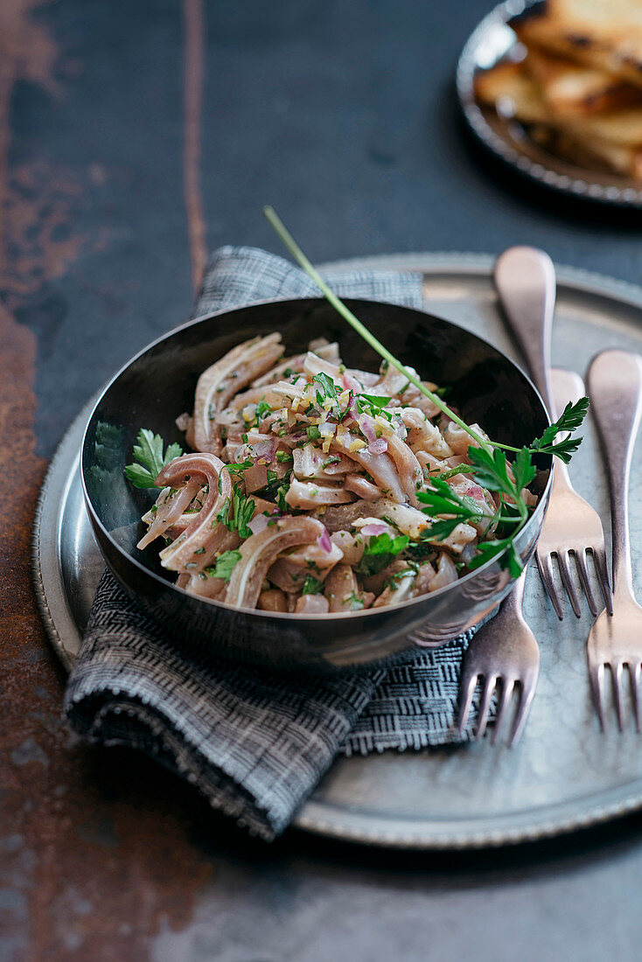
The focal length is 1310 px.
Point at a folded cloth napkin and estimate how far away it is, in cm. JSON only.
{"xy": [242, 704], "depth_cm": 43.2}
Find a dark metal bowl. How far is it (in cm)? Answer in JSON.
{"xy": [173, 394], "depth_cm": 51.9}
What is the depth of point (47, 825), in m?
0.43
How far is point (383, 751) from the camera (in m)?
0.43
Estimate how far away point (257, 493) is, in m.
0.46
